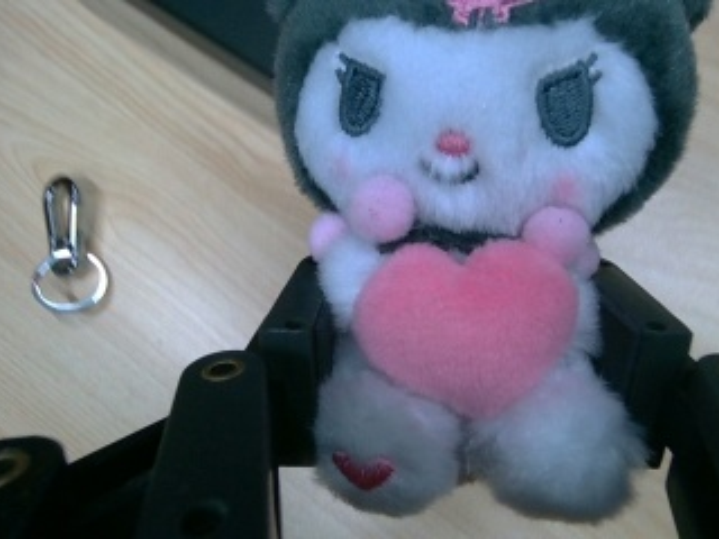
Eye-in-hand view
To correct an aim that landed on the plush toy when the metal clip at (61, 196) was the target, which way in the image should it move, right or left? left
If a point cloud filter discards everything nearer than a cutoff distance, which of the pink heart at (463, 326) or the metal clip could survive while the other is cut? the metal clip
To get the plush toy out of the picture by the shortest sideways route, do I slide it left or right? right
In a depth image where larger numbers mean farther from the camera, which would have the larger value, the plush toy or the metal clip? the metal clip
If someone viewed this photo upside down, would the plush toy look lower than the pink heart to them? yes
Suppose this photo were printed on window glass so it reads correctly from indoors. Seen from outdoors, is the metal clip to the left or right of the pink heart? right
